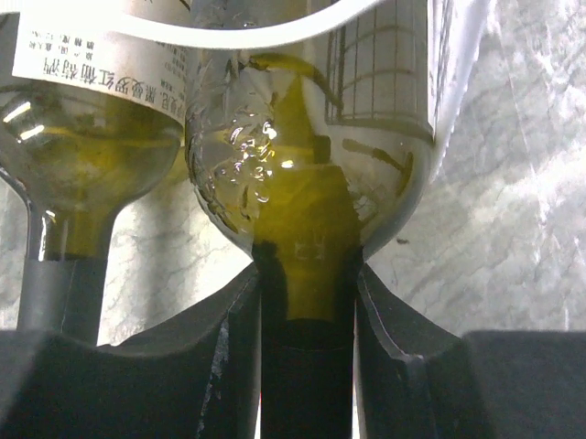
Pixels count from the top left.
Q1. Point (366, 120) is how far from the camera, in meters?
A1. Depth: 0.092 meters.

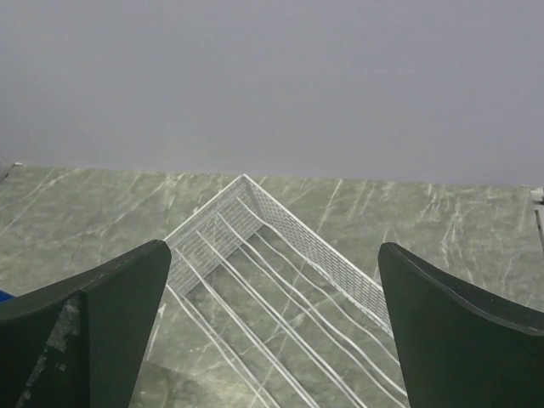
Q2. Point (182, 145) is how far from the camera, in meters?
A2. Depth: 0.722 meters.

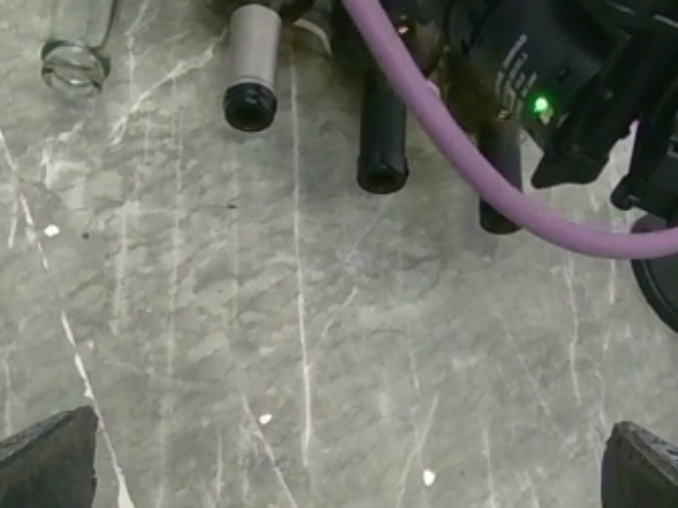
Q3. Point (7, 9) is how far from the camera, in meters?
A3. Depth: 0.484 meters.

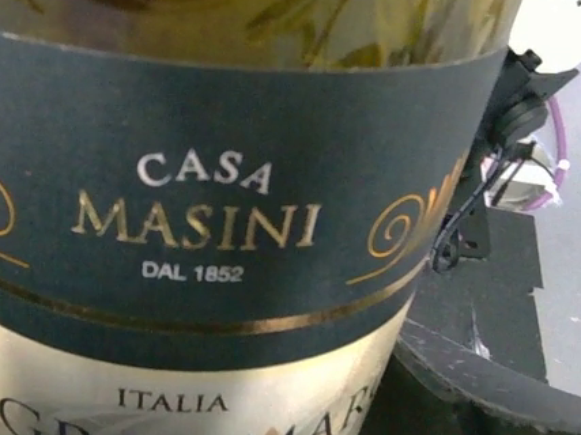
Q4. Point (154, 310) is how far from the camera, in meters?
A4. Depth: 0.059 meters.

